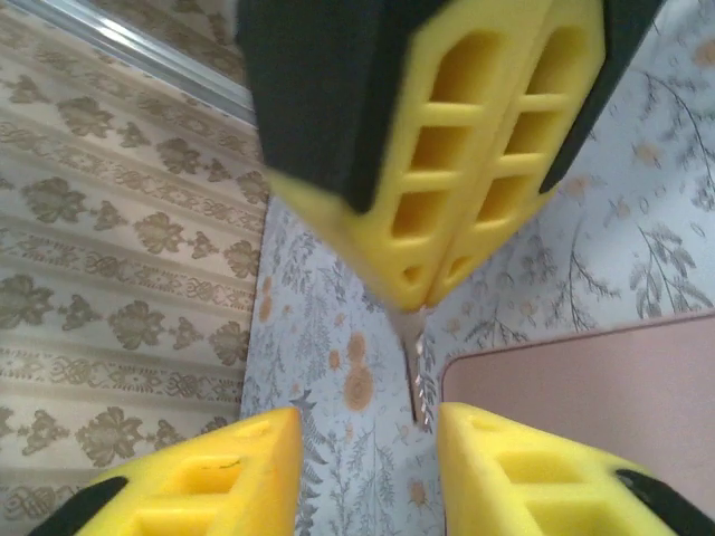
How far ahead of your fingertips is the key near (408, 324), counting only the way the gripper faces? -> approx. 1.1 cm
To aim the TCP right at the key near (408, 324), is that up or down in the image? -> up
